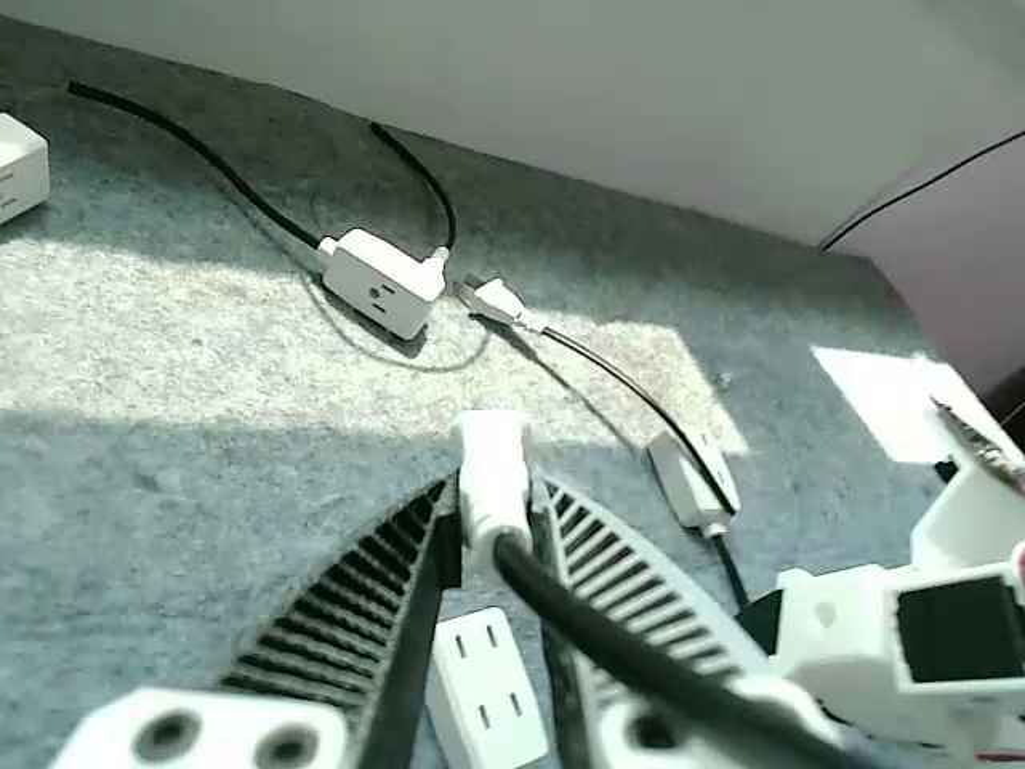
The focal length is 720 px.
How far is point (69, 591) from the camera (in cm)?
21.2
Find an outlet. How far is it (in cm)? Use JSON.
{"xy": [383, 281], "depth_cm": 32.1}
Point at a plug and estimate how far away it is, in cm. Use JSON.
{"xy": [492, 460], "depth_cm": 13.0}
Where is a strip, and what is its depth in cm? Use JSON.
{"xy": [484, 681], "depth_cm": 22.7}
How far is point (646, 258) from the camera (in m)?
0.500
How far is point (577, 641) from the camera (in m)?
0.087
